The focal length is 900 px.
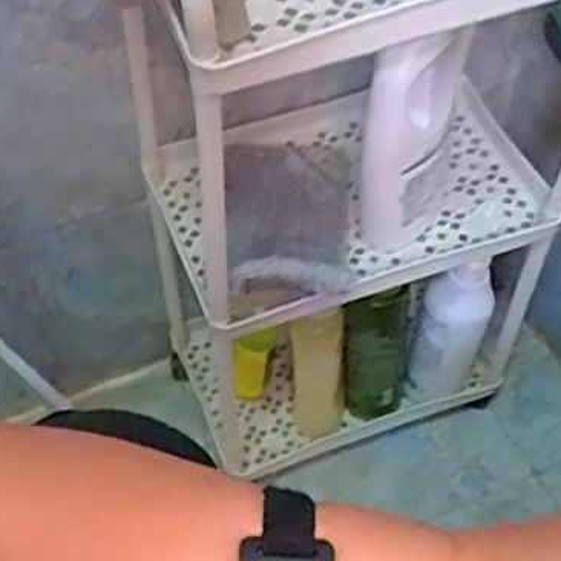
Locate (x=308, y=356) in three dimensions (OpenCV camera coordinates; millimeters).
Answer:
(28, 78, 900)

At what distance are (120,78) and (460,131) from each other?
313 mm

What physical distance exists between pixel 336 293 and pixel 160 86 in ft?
0.773

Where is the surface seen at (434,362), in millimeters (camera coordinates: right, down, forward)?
(152, 84, 897)

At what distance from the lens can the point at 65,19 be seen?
0.665 meters

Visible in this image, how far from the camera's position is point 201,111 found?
51.2cm

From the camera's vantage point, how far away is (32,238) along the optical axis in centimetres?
80.7

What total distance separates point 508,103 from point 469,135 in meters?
0.149

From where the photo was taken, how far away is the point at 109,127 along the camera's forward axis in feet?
2.490

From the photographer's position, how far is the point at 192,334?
3.256ft

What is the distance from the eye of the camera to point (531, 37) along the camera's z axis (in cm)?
90.9

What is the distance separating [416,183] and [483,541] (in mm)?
413

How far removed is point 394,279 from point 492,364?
250 mm

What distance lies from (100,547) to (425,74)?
17.55 inches

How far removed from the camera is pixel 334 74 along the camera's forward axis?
0.822m

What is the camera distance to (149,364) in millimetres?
1020

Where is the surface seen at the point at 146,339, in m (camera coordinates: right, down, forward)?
(-0.148, 0.066, 0.976)

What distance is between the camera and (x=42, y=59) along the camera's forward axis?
678mm
